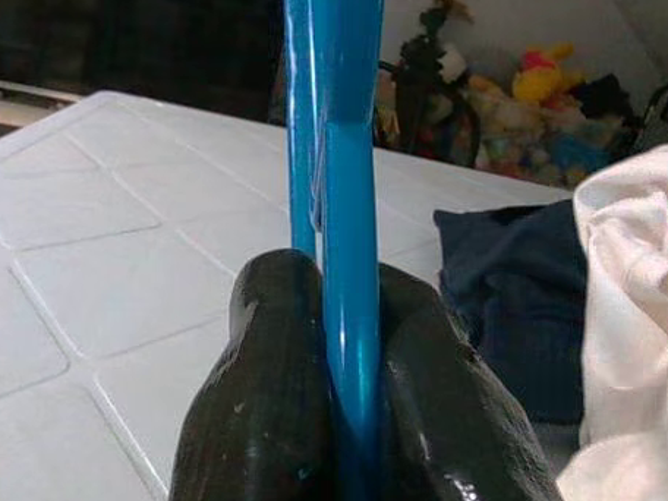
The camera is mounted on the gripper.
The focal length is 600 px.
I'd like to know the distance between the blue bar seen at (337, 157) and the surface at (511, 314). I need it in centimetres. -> 22.8
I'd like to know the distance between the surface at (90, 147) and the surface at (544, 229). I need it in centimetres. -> 37.1
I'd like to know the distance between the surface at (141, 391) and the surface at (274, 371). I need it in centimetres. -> 19.5
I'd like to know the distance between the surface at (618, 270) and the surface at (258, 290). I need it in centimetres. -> 21.2
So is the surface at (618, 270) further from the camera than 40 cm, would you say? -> no
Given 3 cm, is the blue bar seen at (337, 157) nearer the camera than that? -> no
